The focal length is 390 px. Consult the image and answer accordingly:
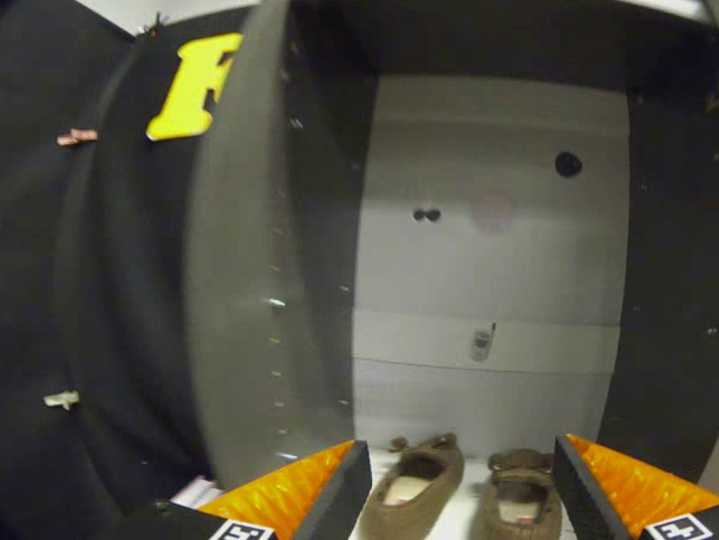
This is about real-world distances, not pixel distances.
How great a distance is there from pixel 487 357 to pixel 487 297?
0.256 ft

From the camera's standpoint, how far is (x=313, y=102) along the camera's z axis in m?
0.31

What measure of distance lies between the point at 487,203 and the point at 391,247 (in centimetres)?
12.1

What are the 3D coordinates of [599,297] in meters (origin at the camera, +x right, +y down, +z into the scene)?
(0.263, 0.034, 0.369)

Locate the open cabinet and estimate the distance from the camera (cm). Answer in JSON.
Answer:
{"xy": [490, 195], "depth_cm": 40.7}

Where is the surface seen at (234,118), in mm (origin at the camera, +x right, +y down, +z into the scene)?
(-84, -106, 218)

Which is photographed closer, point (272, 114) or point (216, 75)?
point (272, 114)

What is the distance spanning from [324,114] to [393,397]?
35.8 centimetres

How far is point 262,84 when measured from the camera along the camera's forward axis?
23.4cm

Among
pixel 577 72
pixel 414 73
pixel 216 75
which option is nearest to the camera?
pixel 577 72

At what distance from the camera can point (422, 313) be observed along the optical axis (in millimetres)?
423

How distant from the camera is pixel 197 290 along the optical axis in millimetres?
206

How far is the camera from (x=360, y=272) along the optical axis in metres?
0.44

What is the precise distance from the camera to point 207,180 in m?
0.21

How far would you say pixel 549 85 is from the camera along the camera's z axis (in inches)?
15.15

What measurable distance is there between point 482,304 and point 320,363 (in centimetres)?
18.8

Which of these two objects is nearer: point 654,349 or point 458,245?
point 654,349

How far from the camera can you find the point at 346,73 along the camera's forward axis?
14.09 inches
